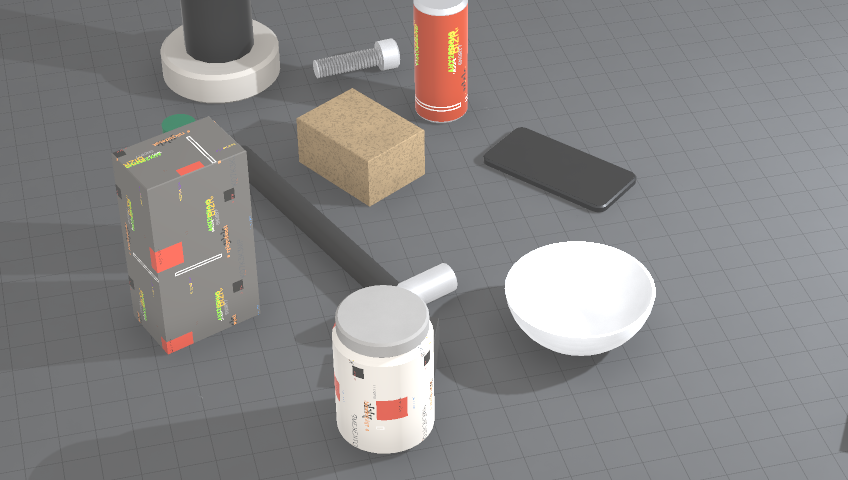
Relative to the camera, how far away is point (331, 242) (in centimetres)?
172.3

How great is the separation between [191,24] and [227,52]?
4.6 cm

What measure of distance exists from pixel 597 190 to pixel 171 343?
44.0 cm

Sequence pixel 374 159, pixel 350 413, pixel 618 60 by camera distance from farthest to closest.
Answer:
pixel 618 60 → pixel 374 159 → pixel 350 413

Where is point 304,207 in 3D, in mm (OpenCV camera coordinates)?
(-111, -30, 1760)

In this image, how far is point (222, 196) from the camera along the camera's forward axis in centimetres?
158.0

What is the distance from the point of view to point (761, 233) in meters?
1.763

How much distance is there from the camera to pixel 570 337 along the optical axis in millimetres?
1580

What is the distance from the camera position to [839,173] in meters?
1.834

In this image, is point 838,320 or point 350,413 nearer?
point 350,413

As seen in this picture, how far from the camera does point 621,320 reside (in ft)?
5.437

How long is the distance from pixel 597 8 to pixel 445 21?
0.302 m

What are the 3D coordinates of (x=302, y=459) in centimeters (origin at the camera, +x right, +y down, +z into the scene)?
(-9.9, 17.8, 154.0)

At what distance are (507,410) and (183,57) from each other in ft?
1.910

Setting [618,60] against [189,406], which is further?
[618,60]

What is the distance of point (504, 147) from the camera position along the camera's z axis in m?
1.860

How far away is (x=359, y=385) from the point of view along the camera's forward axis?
1.494m
